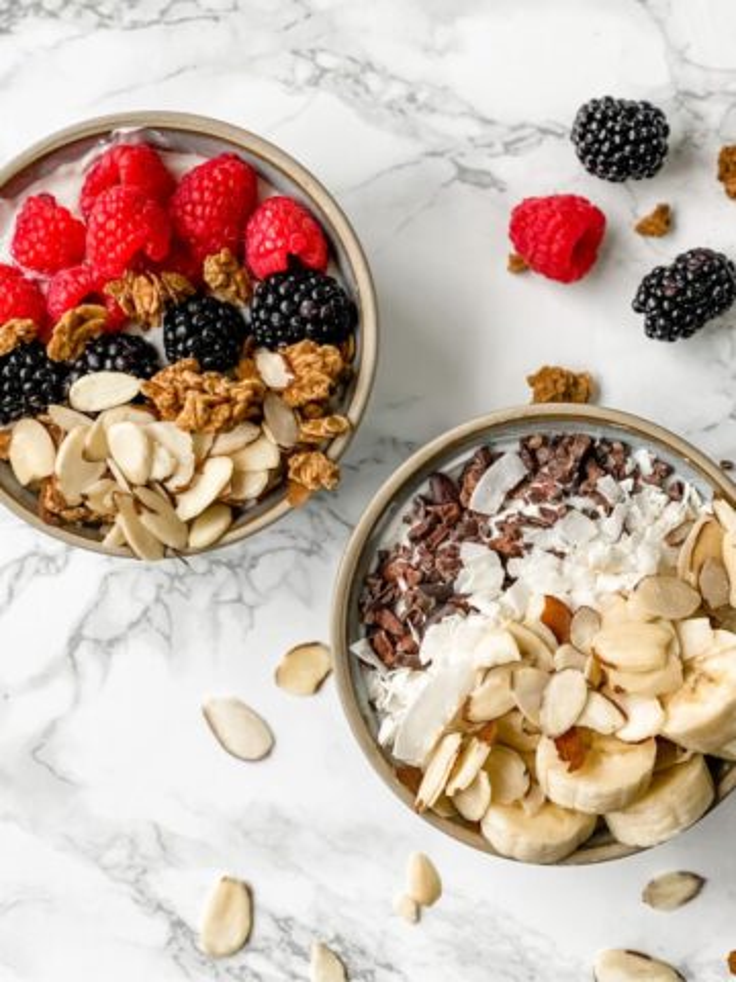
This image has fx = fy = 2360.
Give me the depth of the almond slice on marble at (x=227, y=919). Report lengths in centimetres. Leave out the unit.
68.0
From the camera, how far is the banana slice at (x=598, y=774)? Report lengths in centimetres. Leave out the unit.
58.9
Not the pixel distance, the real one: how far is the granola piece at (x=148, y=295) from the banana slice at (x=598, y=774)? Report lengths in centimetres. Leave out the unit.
16.8
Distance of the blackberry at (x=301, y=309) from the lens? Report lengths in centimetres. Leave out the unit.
60.6
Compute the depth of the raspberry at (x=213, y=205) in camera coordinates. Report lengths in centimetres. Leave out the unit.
61.3
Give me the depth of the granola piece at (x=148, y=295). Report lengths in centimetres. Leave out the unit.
61.3
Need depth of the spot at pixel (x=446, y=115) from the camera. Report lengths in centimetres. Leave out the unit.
66.4
